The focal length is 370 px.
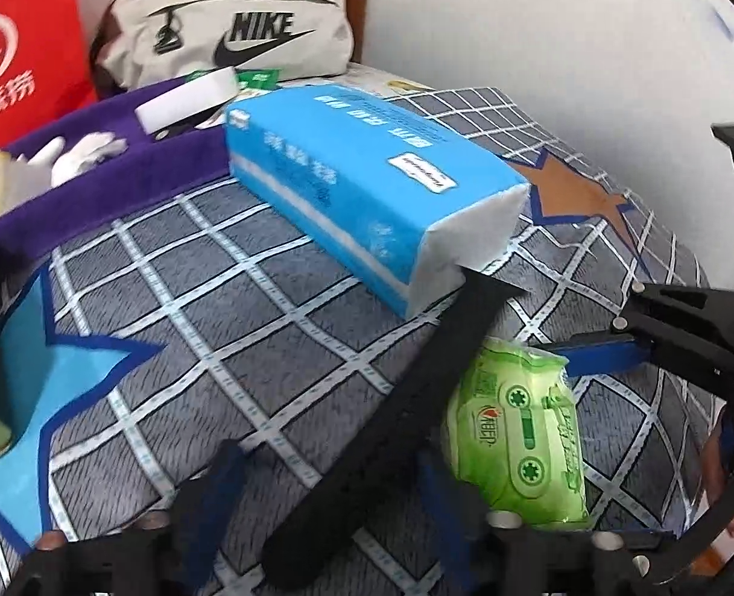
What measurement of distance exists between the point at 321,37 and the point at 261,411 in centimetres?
48.5

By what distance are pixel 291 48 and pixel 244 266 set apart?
0.369 metres

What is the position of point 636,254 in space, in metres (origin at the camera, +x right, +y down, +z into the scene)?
(0.225, -0.045, 0.248)

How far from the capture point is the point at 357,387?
0.446 feet

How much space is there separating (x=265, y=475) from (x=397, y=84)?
0.514 m

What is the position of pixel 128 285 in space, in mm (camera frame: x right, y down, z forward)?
(-116, -10, 156)

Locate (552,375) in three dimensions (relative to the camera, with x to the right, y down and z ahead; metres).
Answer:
(0.074, 0.028, 0.130)

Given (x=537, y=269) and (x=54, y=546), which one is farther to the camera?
(x=537, y=269)

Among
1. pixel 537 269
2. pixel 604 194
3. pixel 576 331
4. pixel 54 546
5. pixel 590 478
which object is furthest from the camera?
pixel 604 194

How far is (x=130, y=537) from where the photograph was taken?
5.4cm

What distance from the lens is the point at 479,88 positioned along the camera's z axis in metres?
0.422

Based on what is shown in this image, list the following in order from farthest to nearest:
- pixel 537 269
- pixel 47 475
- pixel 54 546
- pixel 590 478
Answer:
1. pixel 537 269
2. pixel 590 478
3. pixel 47 475
4. pixel 54 546

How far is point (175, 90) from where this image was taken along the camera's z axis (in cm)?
25.3

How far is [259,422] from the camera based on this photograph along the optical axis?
121 millimetres

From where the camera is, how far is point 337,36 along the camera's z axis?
0.428 metres

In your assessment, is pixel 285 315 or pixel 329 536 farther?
pixel 285 315

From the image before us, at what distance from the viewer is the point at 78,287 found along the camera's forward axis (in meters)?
0.149

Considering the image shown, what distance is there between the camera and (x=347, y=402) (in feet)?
0.431

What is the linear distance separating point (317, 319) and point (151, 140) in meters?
0.242

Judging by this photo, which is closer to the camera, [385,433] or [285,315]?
[385,433]

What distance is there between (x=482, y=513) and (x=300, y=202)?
0.158 metres

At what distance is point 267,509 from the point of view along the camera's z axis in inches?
3.96

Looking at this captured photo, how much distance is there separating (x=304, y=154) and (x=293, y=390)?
103mm
